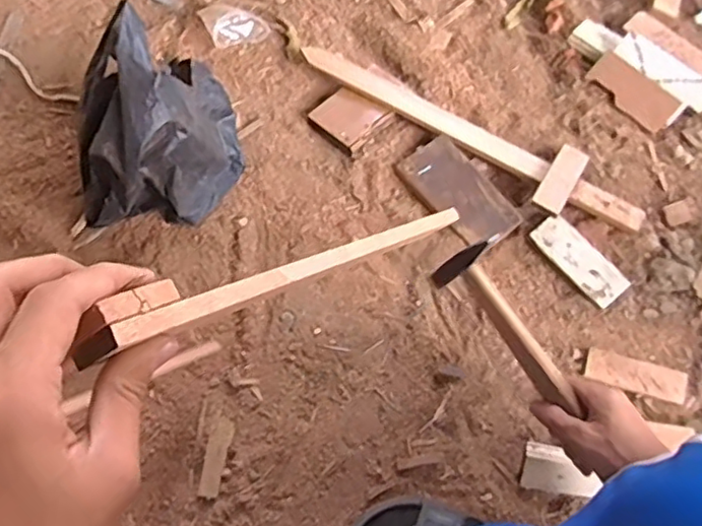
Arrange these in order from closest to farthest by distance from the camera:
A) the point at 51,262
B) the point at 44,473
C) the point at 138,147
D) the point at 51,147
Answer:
the point at 44,473
the point at 51,262
the point at 138,147
the point at 51,147

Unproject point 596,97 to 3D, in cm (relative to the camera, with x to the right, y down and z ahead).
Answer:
(35.1, -23.6, 89.4)

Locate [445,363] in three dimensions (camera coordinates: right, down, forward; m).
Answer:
(0.110, 0.116, 0.721)

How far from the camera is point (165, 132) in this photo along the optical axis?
65.4 cm

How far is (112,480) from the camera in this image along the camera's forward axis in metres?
0.217

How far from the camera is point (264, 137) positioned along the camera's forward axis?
2.683 ft

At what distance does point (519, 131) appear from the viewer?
848mm

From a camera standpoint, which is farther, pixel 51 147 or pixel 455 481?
pixel 51 147

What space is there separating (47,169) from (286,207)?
30.9 centimetres

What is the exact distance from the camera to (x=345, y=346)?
2.355ft

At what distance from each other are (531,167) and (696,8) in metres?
0.469

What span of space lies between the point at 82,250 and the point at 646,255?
69.5cm

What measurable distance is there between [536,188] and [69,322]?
26.97 inches

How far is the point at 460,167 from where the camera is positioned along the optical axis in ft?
2.618

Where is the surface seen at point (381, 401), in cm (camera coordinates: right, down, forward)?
(3.4, 15.5, 69.2)

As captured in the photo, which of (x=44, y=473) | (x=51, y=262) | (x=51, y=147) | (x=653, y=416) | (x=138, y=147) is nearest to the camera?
(x=44, y=473)

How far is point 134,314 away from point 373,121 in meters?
0.629

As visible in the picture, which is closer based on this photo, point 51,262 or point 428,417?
point 51,262

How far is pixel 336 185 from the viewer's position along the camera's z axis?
79.4cm

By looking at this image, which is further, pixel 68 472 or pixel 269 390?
pixel 269 390

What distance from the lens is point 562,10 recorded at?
94.5cm

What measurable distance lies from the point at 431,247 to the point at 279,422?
10.93 inches

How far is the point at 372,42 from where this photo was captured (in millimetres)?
905
